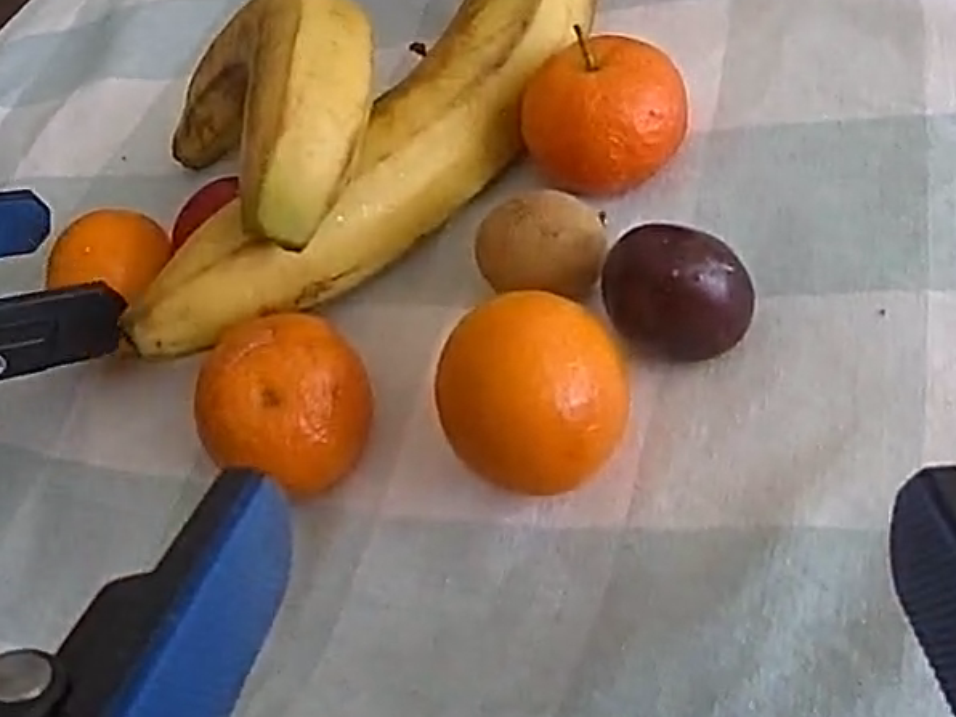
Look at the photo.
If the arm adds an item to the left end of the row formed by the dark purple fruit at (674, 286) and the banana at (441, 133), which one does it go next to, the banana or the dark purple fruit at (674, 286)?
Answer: The banana.
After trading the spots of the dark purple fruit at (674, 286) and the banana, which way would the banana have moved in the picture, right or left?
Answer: Right.
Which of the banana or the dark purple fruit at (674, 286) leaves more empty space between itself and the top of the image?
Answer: The dark purple fruit.
